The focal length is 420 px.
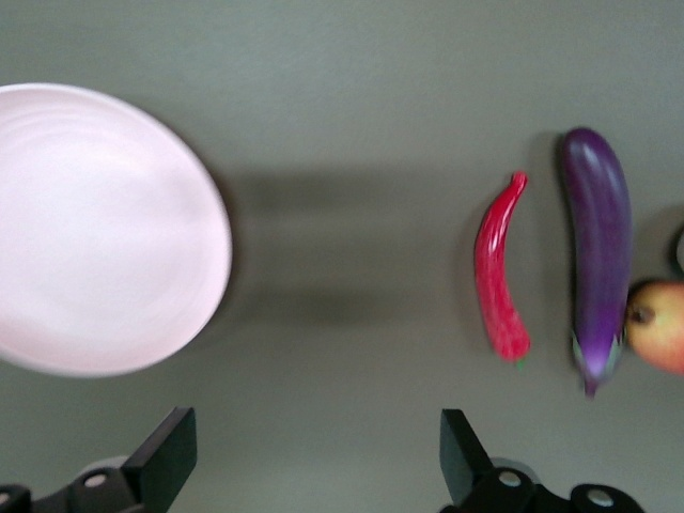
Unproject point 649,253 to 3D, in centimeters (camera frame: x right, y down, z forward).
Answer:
(26.8, -0.6, 36.2)

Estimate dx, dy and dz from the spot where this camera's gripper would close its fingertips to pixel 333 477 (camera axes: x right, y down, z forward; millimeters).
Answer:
(-1, 145, 230)

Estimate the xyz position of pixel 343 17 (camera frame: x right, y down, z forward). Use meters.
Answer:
(-0.001, -0.163, 0.274)

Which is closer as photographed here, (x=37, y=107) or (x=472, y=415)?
(x=37, y=107)

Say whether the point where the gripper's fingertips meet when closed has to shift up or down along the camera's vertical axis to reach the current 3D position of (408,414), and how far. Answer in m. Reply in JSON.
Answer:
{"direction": "down", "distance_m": 0.080}

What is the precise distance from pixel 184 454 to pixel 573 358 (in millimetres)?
367

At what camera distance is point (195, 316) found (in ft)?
0.99

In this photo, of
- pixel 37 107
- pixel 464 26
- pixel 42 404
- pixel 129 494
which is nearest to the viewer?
pixel 129 494

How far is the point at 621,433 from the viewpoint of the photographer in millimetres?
423

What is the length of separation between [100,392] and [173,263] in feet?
0.43

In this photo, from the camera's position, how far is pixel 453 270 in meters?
0.34

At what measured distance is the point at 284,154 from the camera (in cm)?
29.7

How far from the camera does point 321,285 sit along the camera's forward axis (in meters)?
0.33

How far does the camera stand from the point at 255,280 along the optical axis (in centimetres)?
32.3

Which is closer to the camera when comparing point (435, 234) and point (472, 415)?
point (435, 234)

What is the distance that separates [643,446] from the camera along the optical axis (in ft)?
1.42

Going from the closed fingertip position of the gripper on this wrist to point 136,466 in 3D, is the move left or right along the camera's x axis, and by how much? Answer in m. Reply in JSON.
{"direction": "left", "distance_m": 0.048}

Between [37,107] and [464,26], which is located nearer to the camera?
[37,107]

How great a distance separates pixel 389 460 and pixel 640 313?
0.844 ft

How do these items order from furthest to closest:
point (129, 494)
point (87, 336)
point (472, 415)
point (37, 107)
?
1. point (472, 415)
2. point (87, 336)
3. point (37, 107)
4. point (129, 494)

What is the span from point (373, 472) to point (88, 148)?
0.37m

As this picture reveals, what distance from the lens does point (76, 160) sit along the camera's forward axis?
10.75 inches

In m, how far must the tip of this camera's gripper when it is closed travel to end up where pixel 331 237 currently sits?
0.18

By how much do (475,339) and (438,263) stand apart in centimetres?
8.3

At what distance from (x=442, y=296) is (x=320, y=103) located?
183 mm

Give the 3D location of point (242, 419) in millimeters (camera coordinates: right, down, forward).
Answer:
(-90, 138, 361)

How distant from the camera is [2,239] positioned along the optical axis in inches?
10.97
